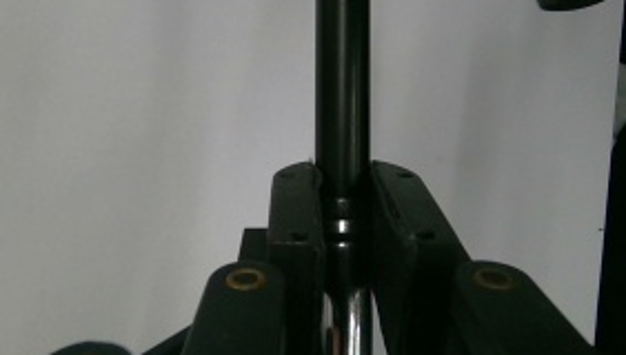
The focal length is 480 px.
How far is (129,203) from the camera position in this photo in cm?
18.4

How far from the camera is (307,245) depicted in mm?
70

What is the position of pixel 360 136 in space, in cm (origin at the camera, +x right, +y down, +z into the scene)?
(0.9, -0.8, 8.9)

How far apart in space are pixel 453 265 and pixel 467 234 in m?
0.13

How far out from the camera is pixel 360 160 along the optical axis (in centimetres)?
8.9

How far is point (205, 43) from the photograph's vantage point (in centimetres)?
19.9

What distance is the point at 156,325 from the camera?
0.18m

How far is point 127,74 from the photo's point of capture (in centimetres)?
19.3

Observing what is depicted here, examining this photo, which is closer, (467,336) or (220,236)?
(467,336)

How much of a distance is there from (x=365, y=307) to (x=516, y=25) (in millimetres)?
177

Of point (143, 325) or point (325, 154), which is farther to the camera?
point (143, 325)

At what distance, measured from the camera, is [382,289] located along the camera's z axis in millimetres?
84

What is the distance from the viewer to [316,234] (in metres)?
0.07

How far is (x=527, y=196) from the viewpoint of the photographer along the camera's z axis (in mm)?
204

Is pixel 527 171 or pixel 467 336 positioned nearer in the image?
pixel 467 336

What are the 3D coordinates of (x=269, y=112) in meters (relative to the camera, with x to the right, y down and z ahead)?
(-0.018, -0.027, 0.197)

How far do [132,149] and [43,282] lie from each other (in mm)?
59

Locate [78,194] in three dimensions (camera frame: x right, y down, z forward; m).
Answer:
(-0.091, 0.006, 0.182)

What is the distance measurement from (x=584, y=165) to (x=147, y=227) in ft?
0.60

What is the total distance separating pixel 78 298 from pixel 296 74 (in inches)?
4.80

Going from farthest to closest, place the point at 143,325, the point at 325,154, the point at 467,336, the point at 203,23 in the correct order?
the point at 203,23 > the point at 143,325 > the point at 325,154 > the point at 467,336

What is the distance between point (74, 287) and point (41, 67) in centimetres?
8.9

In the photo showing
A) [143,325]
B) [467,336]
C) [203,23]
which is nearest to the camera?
[467,336]
